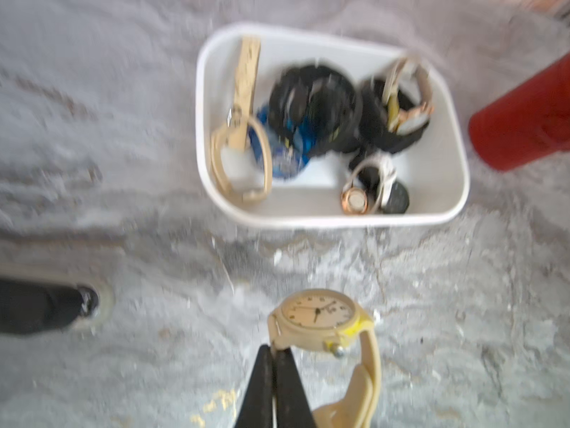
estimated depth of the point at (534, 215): 33.5 centimeters
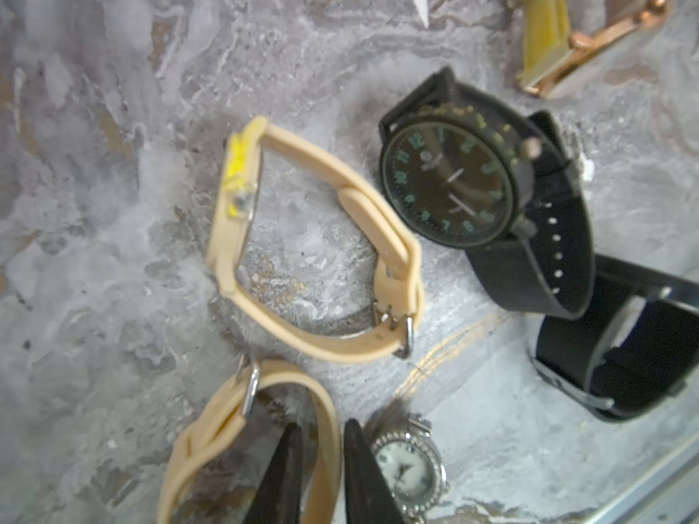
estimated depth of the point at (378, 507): 6.2 centimeters
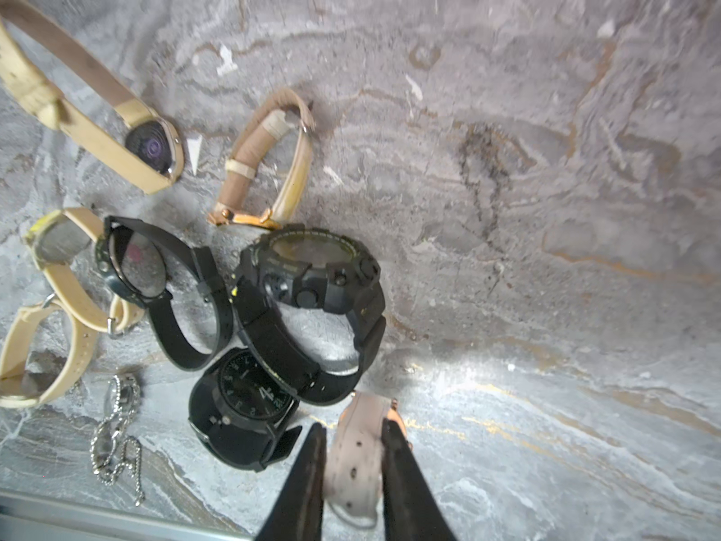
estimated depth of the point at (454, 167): 14.7 centimeters
